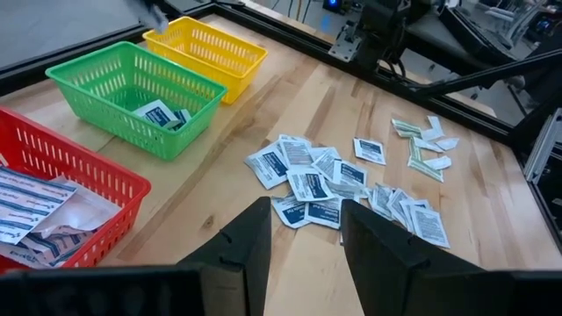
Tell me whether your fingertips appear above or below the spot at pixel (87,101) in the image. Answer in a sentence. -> In the image, the fingertips are below the spot at pixel (87,101).
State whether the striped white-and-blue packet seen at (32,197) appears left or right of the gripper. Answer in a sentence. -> The side of the gripper that the striped white-and-blue packet seen at (32,197) is on is the left.
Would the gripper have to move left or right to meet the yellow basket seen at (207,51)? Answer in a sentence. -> In this image, the yellow basket seen at (207,51) sits on the gripper's left.
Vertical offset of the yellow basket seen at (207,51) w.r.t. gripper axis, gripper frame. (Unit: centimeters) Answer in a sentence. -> The TCP, moving up or down in the tool frame to center on the yellow basket seen at (207,51), needs to go 6.5 centimeters up.
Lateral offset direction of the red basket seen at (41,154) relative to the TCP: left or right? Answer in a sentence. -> Horizontally, the red basket seen at (41,154) is offset from the gripper to the left.
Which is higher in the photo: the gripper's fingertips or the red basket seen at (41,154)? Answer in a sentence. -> The red basket seen at (41,154) is higher in the photo.
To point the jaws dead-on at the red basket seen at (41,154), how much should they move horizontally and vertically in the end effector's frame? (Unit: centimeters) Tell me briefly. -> It's 22.1 centimeters left and 2.3 centimeters down.
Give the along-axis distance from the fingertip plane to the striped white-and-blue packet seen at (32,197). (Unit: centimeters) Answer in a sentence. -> Looking down the gripper's axis, the fingertips are behind the striped white-and-blue packet seen at (32,197) by 9.9 centimeters.
